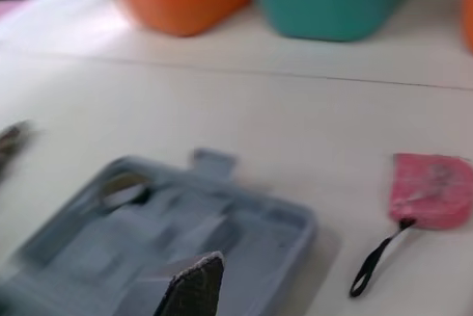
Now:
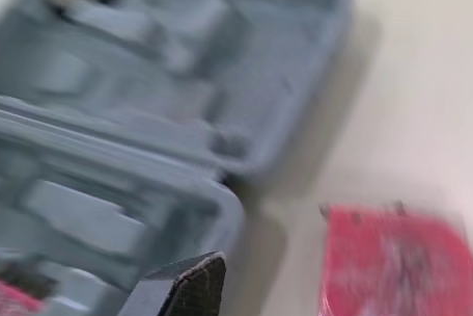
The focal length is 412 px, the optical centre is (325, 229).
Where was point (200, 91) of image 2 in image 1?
hidden
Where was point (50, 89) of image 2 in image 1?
[81, 272]
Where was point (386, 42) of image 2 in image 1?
[340, 255]
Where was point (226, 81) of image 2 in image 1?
hidden
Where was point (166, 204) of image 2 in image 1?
out of view
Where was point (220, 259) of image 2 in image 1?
on the gripper
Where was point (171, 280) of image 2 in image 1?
on the gripper
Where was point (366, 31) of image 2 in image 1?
[326, 245]
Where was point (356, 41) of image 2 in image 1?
[317, 252]
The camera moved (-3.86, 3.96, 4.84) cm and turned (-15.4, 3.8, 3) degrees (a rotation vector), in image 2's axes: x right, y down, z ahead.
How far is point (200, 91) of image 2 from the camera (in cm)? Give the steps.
Same point in image 1: hidden, so can't triangulate
Depth by eye ≈ 20.4 cm
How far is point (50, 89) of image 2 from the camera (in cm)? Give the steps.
Same point in image 1: (81, 272)
Lens distortion: small
Corrected for the turn = (81, 272) rotated by (15.4, -3.8, -3) degrees = (41, 174)
Disparity in y = 174 - 89 = 85 px
Pixels from centre = 174 - 229 = -55 px
Depth = (focal length · move down - pixels from centre · move ahead) / disparity = (412 · 3.96 - (-55) · 4.84) / 85 = (1631.52 - (-266.2)) / 85 = 1897.72 / 85 = 22.3 cm
